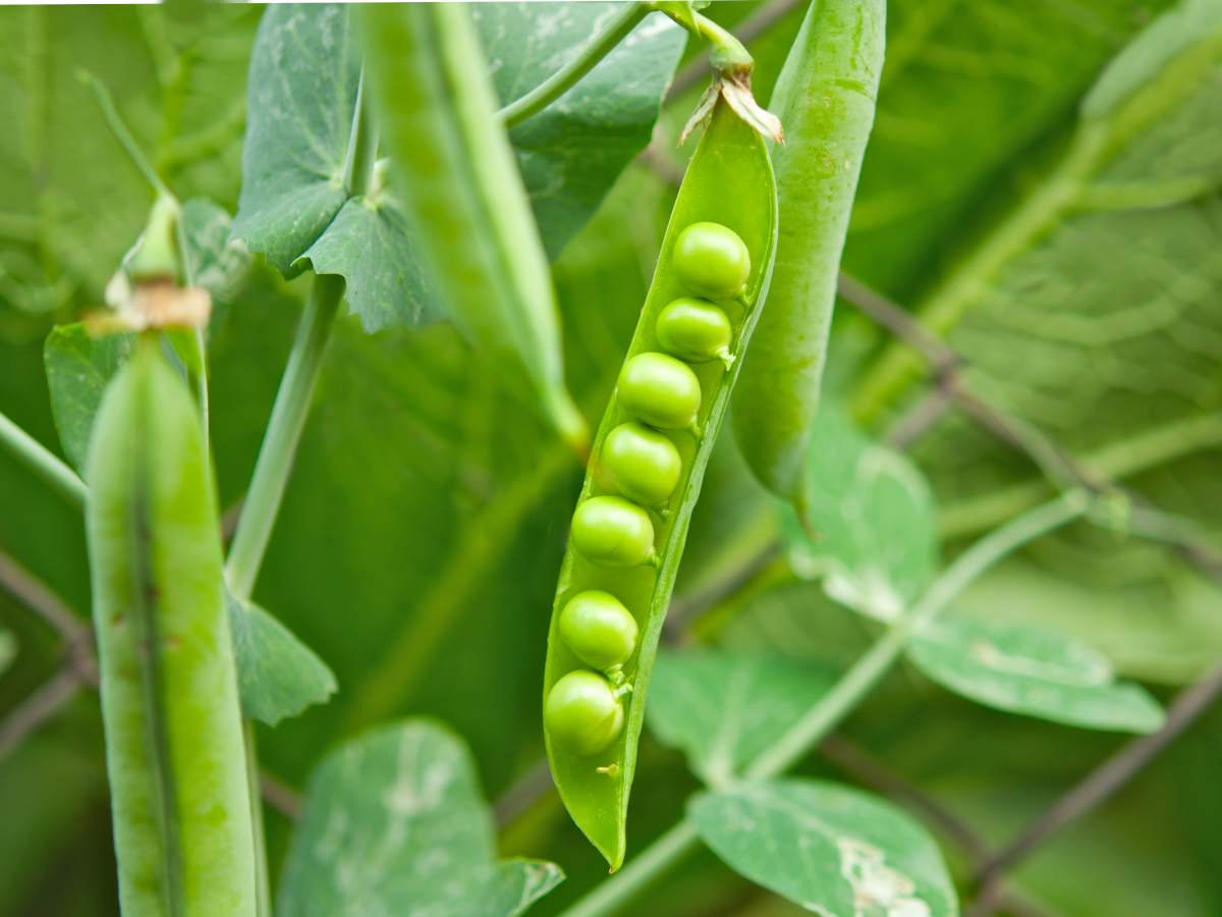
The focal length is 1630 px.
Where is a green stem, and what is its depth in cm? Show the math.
Location: (298, 379)
Opposite edges: (236, 595), (365, 78)
Size in the image = √((365 − 236)² + (595 − 78)²) = 533 px
Actual size ≈ 6.0 cm
Distance from the camera = focal length × actual size ÷ size in the image = 1630 × 6.0 ÷ 533 = 18.3 cm
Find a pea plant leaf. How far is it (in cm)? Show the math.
Location: (1033, 673)
Opposite edges: (912, 637), (1162, 715)
Size in the image = √((1162 − 912)² + (715 − 637)²) = 262 px
Actual size ≈ 4.1 cm
Distance from the camera = focal length × actual size ÷ size in the image = 1630 × 4.1 ÷ 262 = 25.5 cm
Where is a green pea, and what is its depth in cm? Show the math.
Location: (648, 461)
Opposite edges: (574, 821), (739, 118)
Size in the image = √((739 − 574)² + (821 − 118)²) = 722 px
Actual size ≈ 7.8 cm
Distance from the camera = focal length × actual size ÷ size in the image = 1630 × 7.8 ÷ 722 = 17.6 cm
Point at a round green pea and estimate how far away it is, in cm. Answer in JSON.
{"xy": [582, 711], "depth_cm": 17.2}
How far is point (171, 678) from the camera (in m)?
0.149
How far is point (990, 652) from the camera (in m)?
0.260
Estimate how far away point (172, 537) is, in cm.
14.5
